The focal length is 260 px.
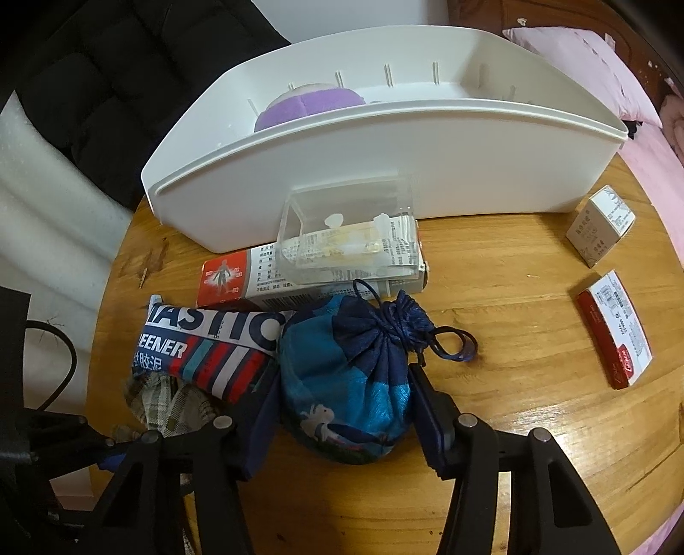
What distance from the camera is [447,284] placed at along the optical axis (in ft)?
0.44

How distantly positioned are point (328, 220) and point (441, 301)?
7.2 centimetres

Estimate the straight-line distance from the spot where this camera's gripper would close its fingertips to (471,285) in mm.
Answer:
79

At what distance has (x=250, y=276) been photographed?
0.13 m

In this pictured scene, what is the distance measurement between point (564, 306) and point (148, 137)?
1.944ft

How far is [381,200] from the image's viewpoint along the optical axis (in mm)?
118

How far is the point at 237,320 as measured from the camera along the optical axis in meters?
0.12

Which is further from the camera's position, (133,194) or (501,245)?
(133,194)

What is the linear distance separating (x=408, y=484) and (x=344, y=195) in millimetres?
144

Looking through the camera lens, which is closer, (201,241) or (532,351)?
(532,351)

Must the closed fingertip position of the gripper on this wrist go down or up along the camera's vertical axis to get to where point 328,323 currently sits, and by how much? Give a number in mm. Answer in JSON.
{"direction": "up", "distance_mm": 25}

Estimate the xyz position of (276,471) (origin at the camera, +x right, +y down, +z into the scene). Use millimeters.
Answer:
(-39, 97, 118)

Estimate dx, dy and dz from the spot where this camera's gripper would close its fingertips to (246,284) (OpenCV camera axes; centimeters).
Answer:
(-5.3, -4.3, 0.0)

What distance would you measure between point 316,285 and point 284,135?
67 mm

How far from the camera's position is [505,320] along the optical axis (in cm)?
12.1

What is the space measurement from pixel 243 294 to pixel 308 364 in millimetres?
57

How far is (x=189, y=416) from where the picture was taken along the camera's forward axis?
0.371 feet

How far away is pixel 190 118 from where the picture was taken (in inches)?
6.07

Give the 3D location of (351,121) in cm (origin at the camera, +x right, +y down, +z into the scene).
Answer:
(0.1, -6.2, 7.9)

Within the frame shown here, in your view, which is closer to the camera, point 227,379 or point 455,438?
point 455,438

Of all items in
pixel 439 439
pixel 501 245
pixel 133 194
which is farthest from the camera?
pixel 133 194

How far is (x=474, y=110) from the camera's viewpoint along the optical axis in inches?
2.76

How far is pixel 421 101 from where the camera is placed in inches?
2.83

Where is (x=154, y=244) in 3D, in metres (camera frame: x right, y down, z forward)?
(-0.198, -0.053, 0.213)

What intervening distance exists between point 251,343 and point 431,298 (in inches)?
3.70

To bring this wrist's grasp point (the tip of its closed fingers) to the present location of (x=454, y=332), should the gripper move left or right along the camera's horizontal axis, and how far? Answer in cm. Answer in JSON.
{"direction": "right", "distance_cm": 5.3}

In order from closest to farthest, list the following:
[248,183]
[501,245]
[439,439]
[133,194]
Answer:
[439,439] → [248,183] → [501,245] → [133,194]
